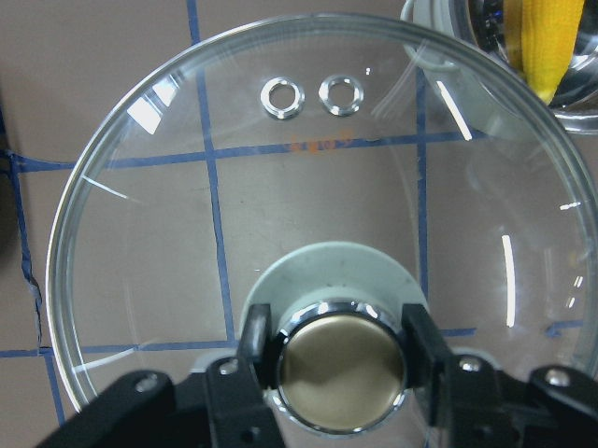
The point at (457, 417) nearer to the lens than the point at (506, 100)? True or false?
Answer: true
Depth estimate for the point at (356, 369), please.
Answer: approximately 5.1 inches
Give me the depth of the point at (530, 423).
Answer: approximately 3.9 inches
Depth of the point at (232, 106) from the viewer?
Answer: approximately 18.7 inches
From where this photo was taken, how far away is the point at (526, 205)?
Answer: approximately 19.3 inches
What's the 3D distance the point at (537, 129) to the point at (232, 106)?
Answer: approximately 13.5 inches
